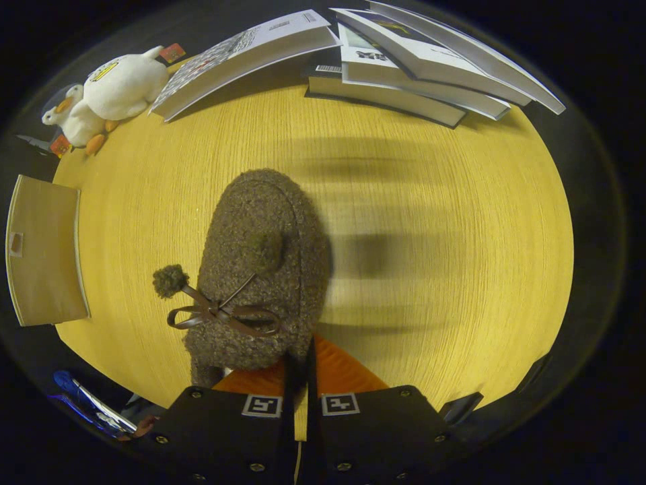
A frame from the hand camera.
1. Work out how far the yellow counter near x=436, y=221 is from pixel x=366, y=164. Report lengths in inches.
3.3 in
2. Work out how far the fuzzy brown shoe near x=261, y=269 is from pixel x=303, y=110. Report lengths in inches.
7.6 in
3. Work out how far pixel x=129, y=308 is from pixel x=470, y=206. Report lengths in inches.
16.6 in
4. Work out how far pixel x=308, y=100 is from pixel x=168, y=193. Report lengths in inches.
7.6 in
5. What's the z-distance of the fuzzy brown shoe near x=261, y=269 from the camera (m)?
0.112 m
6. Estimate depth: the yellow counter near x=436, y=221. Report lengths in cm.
17.9 cm
